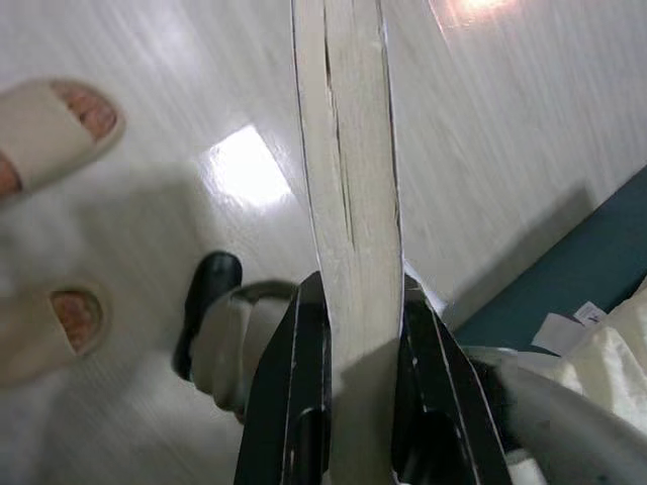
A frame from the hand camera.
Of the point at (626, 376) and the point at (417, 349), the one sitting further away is the point at (626, 376).
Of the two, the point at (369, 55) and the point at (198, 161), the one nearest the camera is the point at (369, 55).
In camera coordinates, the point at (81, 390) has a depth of twenty-one inches.
